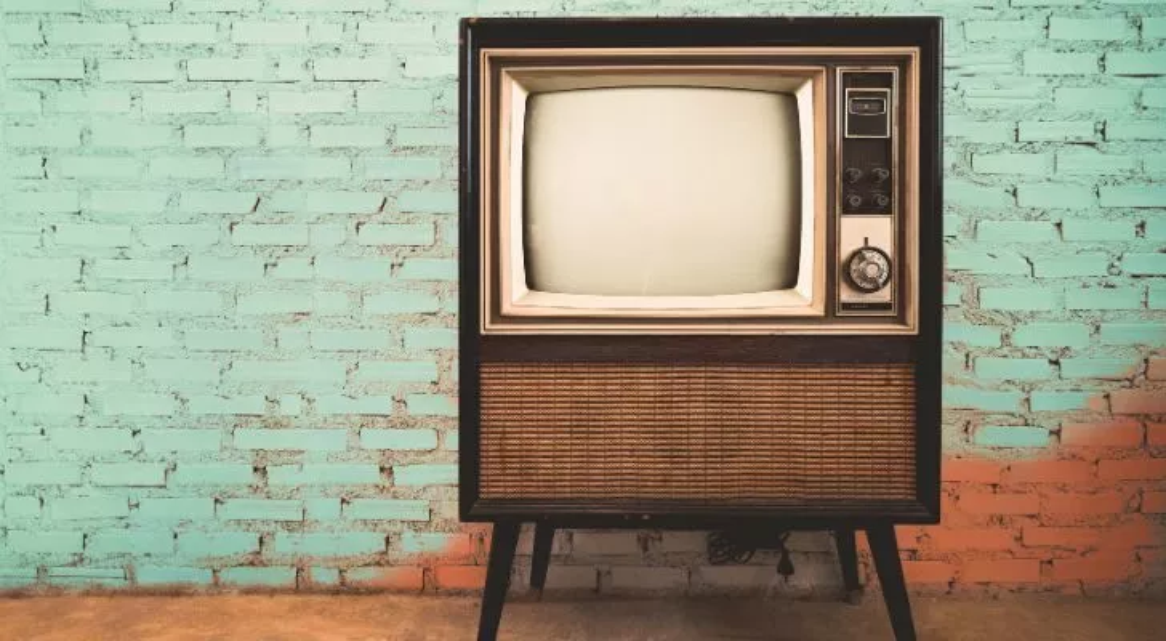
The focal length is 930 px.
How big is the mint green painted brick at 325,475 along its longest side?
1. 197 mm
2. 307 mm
1

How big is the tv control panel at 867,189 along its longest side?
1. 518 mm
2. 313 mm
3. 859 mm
2

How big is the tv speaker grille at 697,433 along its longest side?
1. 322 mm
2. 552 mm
2

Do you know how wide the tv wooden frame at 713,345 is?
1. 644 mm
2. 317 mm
1

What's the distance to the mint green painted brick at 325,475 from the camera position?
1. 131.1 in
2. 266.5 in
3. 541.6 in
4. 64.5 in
4

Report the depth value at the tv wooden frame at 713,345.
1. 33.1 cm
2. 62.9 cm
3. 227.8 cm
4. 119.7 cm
4

